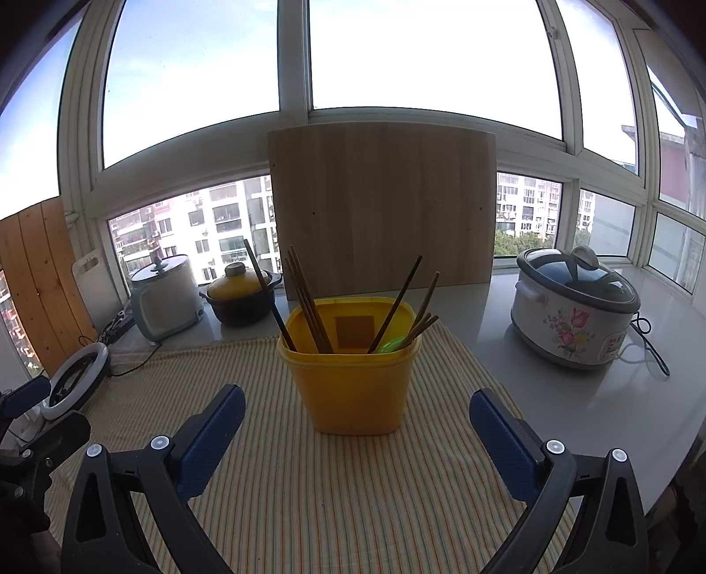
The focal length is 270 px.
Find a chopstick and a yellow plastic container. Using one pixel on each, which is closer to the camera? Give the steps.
Chopstick: pixel (383, 327), depth ≈ 31.8 cm
Yellow plastic container: pixel (351, 391), depth ≈ 26.2 cm
Depths: 26.2 < 31.8
Closer to the camera: yellow plastic container
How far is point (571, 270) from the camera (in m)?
0.371
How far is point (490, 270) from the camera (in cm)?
68.3
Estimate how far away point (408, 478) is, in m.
0.256
